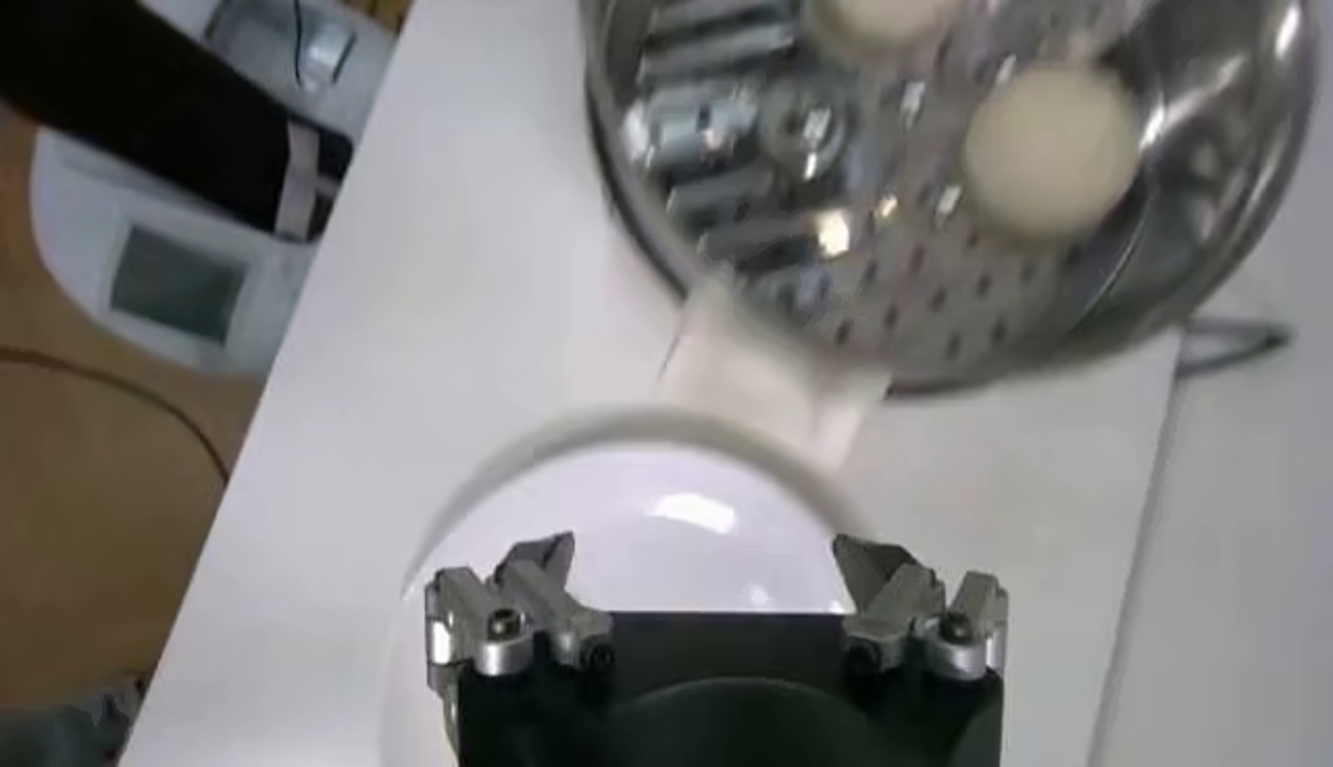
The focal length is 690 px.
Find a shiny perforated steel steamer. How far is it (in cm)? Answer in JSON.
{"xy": [780, 134], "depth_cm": 33.1}
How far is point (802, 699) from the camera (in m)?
0.139
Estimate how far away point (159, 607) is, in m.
1.149
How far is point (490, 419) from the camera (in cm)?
45.2
